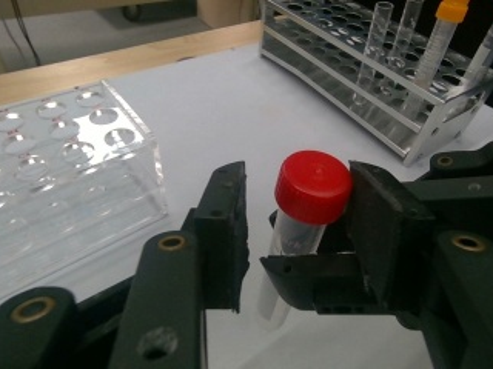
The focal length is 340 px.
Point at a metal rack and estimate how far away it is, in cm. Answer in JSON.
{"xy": [315, 29], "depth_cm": 34.7}
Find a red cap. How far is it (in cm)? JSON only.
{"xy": [315, 180], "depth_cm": 8.8}
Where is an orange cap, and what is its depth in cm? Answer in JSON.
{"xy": [455, 16], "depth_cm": 26.4}
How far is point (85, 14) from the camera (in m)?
2.072
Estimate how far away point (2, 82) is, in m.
0.378
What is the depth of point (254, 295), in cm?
21.6
